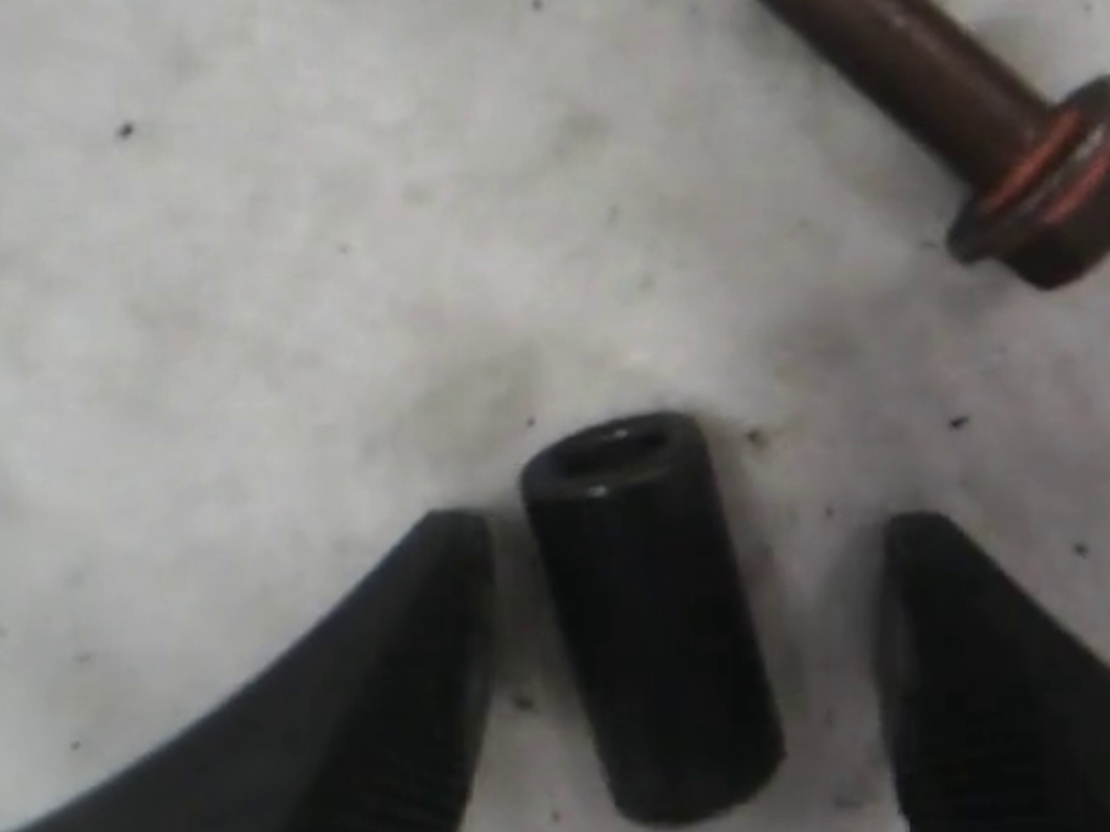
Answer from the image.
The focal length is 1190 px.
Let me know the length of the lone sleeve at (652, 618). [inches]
about 1.5 in
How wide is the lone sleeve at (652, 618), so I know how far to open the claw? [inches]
about 0.7 in
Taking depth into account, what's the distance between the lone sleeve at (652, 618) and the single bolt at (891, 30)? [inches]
about 2.3 in
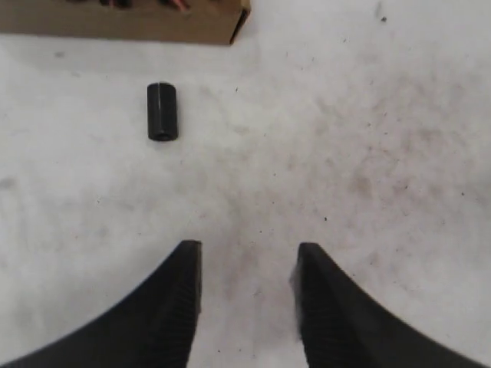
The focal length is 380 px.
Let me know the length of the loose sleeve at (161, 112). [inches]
about 1.4 in
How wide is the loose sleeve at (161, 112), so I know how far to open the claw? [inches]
about 0.7 in
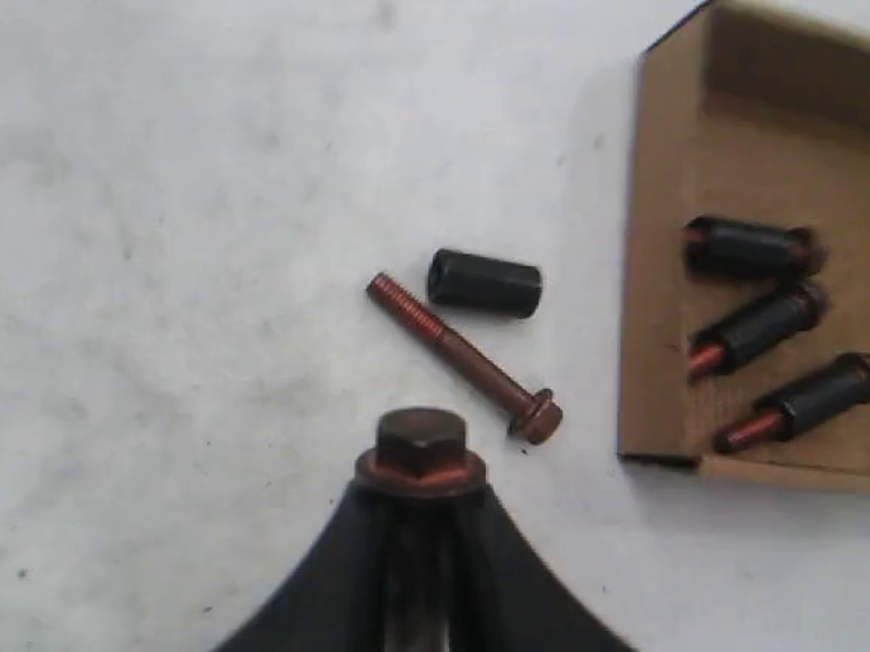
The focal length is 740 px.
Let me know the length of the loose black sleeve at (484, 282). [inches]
about 1.4 in
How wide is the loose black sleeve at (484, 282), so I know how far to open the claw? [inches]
about 0.7 in
